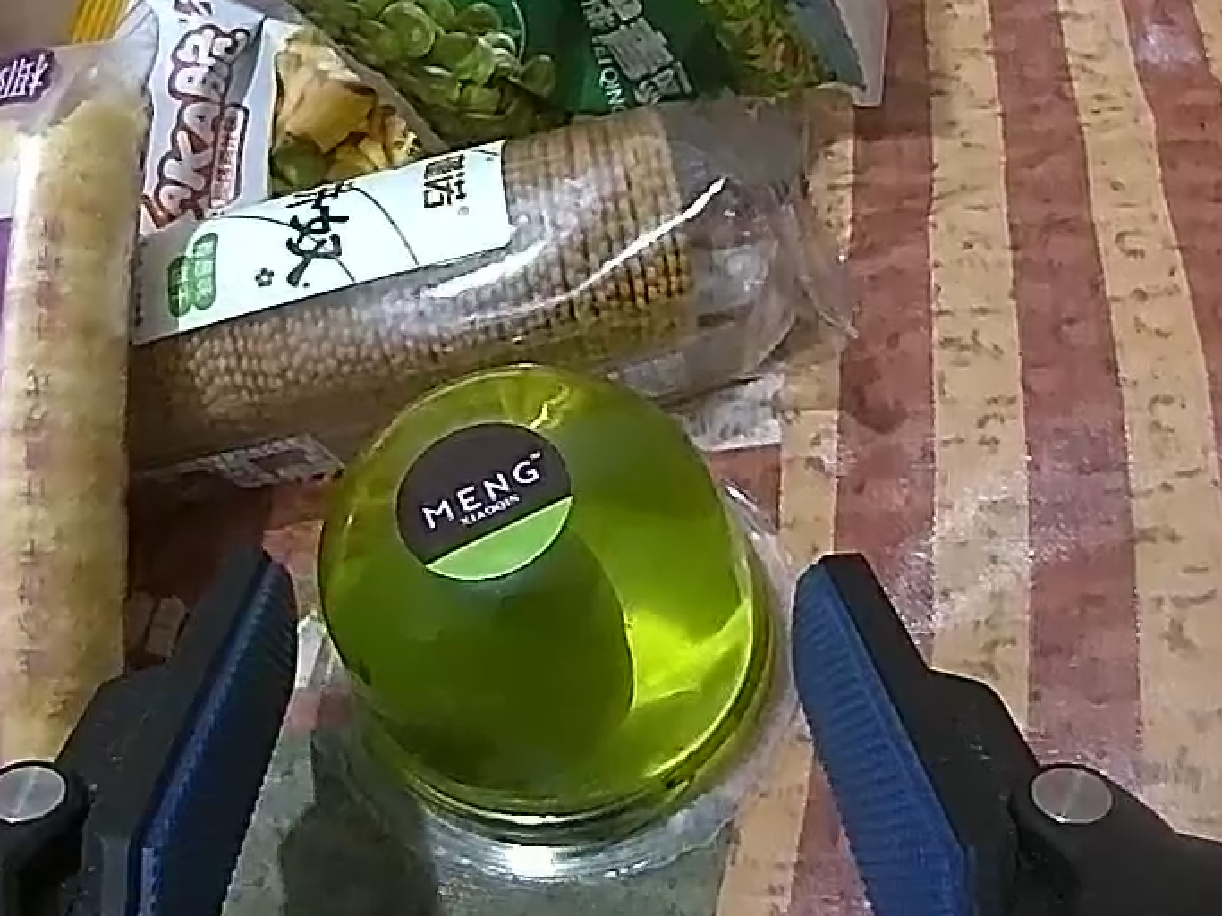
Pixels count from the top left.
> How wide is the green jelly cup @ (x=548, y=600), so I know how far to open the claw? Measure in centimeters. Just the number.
4.2
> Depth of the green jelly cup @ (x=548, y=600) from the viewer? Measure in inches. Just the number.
3.8
